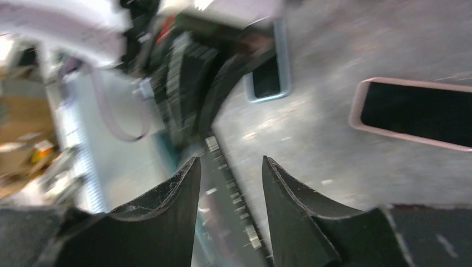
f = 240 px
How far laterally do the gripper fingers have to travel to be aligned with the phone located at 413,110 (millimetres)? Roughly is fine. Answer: 246 to the right
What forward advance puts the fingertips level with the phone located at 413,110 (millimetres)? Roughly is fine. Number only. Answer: 146
